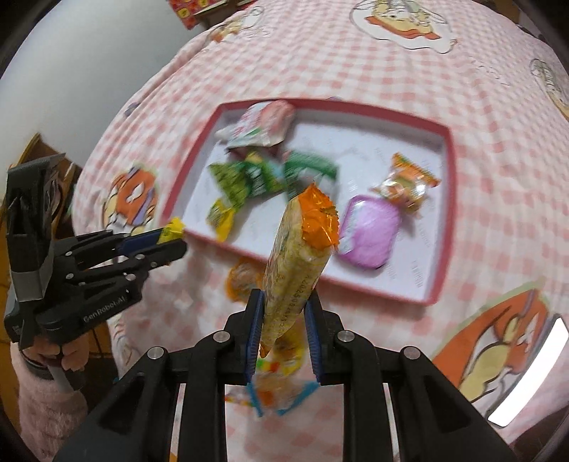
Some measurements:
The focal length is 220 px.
1. At what distance from the camera does the long orange-ended cracker pack at x=298, y=248 appear?
8.2 cm
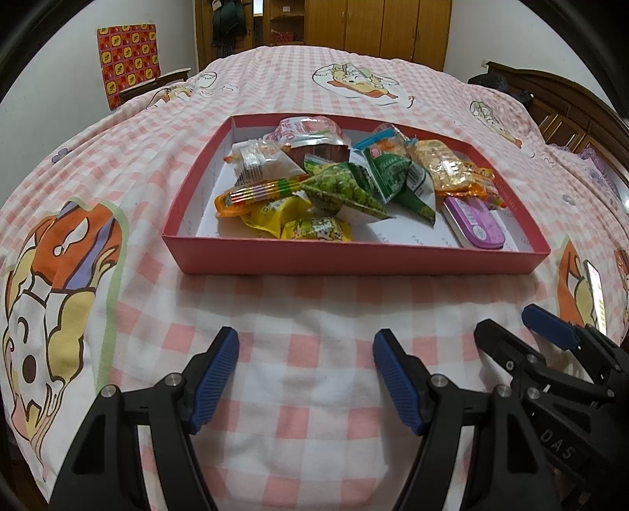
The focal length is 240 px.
2. At what distance from the camera does the foil-lidded cup at x=315, y=138 appear?
16.6 cm
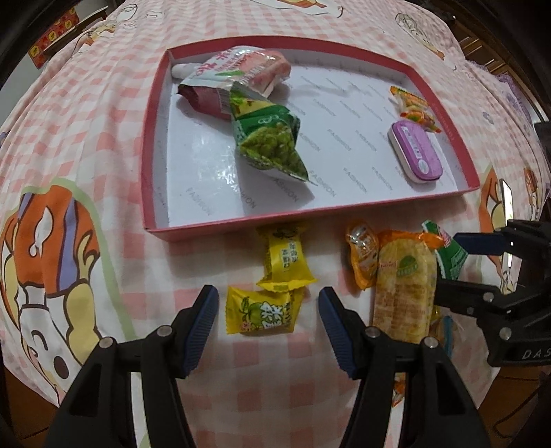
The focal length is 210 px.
3. At what distance from the camera does the orange rice cracker at x=403, y=293 appear?
10.0 cm
